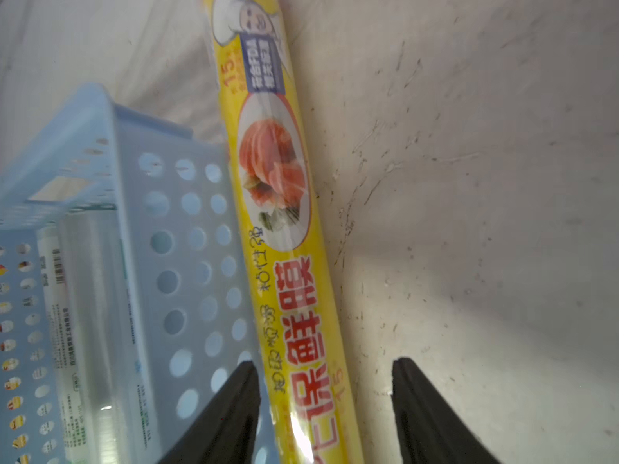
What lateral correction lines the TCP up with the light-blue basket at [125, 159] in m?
left: 0.071 m
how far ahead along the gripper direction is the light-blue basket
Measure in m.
approx. 0.030 m
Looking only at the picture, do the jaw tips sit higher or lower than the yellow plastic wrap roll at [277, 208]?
lower
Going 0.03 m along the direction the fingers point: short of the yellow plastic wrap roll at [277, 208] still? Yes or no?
yes
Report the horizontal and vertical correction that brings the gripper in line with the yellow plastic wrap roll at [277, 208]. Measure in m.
left: 0.021 m / up: 0.042 m
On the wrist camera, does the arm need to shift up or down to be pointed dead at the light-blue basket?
up
